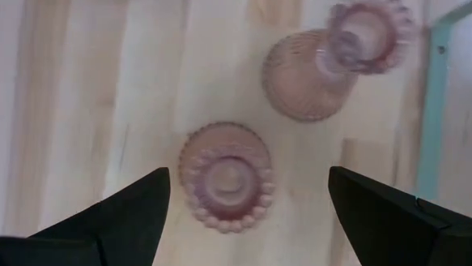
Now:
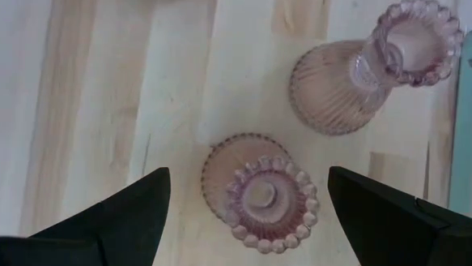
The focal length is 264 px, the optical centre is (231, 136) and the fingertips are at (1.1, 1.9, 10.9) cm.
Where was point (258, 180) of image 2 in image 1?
[221, 165]
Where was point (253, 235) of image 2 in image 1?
[214, 217]
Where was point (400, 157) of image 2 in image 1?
[371, 143]
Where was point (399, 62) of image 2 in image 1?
[358, 51]
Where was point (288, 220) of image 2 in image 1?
[247, 203]
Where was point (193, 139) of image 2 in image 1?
[169, 128]
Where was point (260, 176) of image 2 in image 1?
[221, 162]
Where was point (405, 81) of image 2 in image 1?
[357, 69]
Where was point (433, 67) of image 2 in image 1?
[385, 56]
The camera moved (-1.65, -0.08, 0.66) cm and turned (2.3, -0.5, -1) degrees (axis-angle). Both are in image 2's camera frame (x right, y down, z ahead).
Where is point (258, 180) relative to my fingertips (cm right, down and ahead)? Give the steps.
Match in image 1: (221, 165)
Lens distortion: small
Without the rotation = (221, 165) rotated by (-2.3, 0.5, 1) degrees = (223, 176)
Disparity in x = 223 - 258 = -35 px
Pixels from centre = 223 - 231 = -8 px
Depth = (focal length * move right - pixels from centre * move ahead) / disparity = (264 * (-1.65) - (-8) * 0.66) / (-35) = (-435.6 - (-5.28)) / (-35) = -430.32 / (-35) = 12.3 cm
Right of the camera = (x - centre x) * depth / focal length = (258 - 231) * 12.3 / 264 = 1.3 cm
Down from the camera = (y - centre y) * depth / focal length = (180 - 136) * 12.3 / 264 = 2.1 cm
Offset = (right, down, depth) - fingertips = (1.3, 2.1, 12.3) - (1.1, 1.9, 10.9) = (0.2, 0.2, 1.4) cm
Is that point where the fingertips would close? maybe
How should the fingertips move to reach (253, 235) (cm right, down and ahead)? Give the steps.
Match in image 1: (214, 217)
Lens distortion: small
Without the rotation = (214, 217) rotated by (-2.3, 0.5, 1) degrees = (215, 228)
Disparity in x = 215 - 253 = -38 px
Pixels from centre = 215 - 231 = -16 px
Depth = (focal length * move right - pixels from centre * move ahead) / disparity = (264 * (-1.65) - (-16) * 0.66) / (-38) = (-435.6 - (-10.56)) / (-38) = -425.04 / (-38) = 11.2 cm
Right of the camera = (x - centre x) * depth / focal length = (253 - 231) * 11.2 / 264 = 0.9 cm
Down from the camera = (y - centre y) * depth / focal length = (235 - 136) * 11.2 / 264 = 4.2 cm
Offset = (right, down, depth) - fingertips = (0.9, 4.2, 11.2) - (1.1, 1.9, 10.9) = (-0.2, 2.3, 0.3) cm
Is that point where the fingertips would close? no
